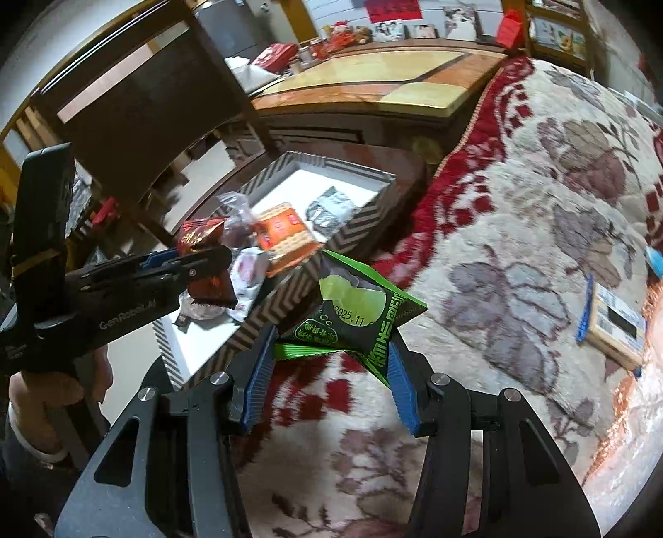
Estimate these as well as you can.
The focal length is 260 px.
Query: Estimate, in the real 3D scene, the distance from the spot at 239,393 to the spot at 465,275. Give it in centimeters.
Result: 22.1 centimeters
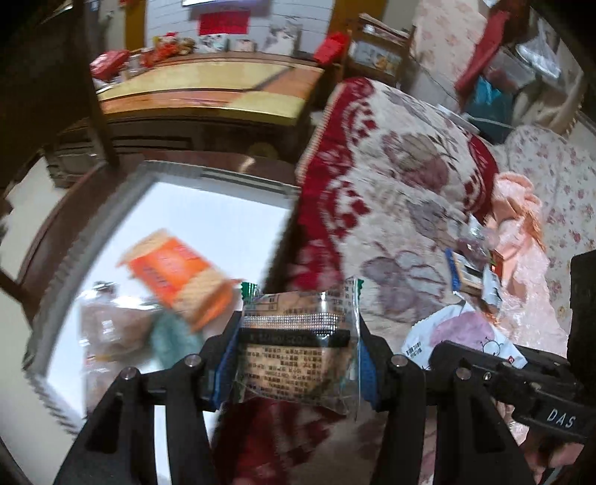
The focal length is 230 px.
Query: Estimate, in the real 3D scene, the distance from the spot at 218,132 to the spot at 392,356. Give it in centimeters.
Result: 59.8 centimeters
